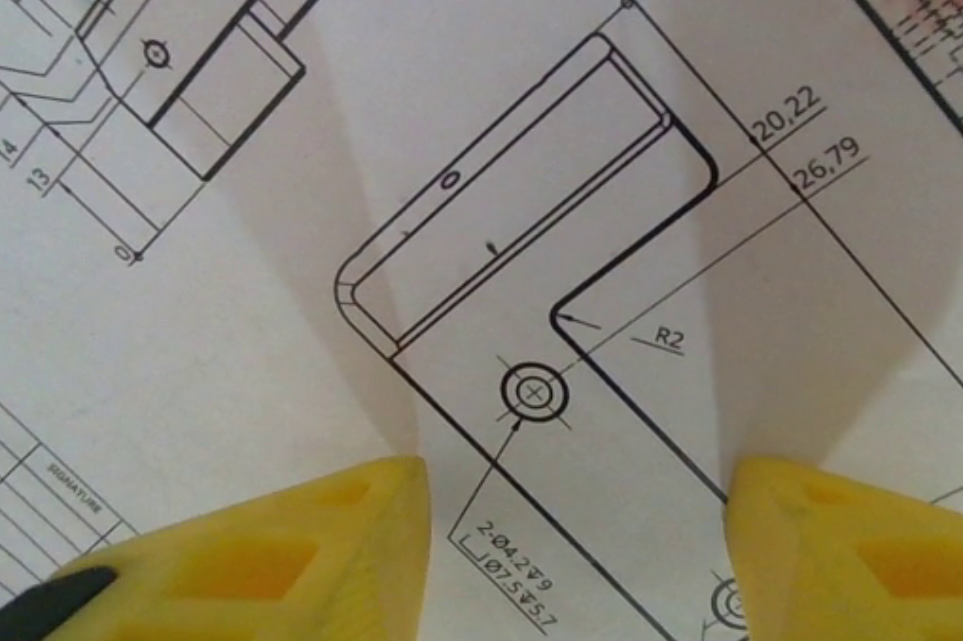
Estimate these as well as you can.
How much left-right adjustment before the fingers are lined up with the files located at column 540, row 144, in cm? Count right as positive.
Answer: -0.5
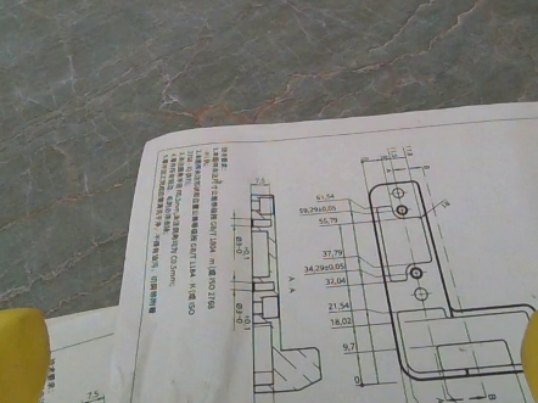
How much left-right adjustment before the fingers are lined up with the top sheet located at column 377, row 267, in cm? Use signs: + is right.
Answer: 3.3
